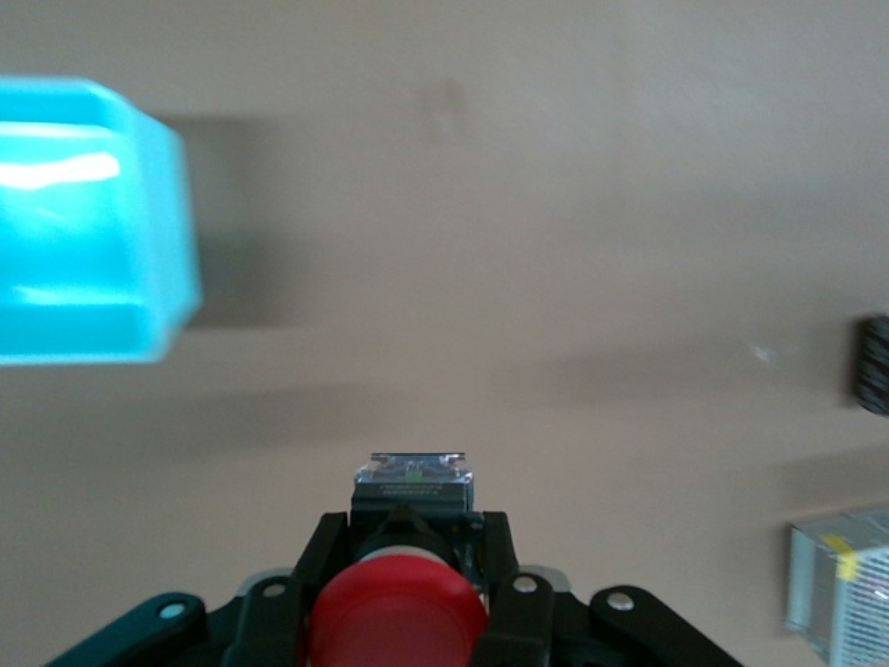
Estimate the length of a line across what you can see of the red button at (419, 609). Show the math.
Physical size ≈ 3.5 cm
Edge pixels: (313, 609), (485, 609)
Size in the image = 485 − 313 = 172 px
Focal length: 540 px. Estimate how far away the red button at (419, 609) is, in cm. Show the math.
Depth = focal length × physical size ÷ size in the image = 540 × 3.5 ÷ 172 = 11.0 cm
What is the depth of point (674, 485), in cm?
36.0
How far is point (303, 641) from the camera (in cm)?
10.8
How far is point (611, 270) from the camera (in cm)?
31.4
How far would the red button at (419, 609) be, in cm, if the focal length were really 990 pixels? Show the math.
Depth = focal length × physical size ÷ size in the image = 990 × 3.5 ÷ 172 = 20.1 cm
